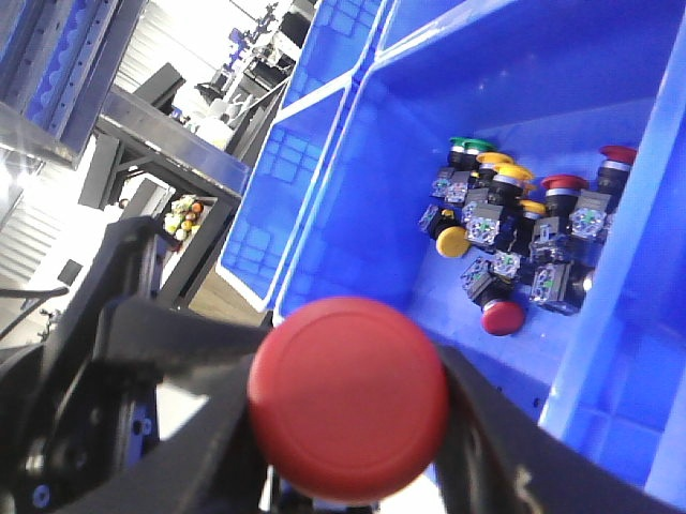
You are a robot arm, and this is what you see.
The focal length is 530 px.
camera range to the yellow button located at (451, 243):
585 mm
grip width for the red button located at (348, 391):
35 mm
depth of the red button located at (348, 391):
90 mm
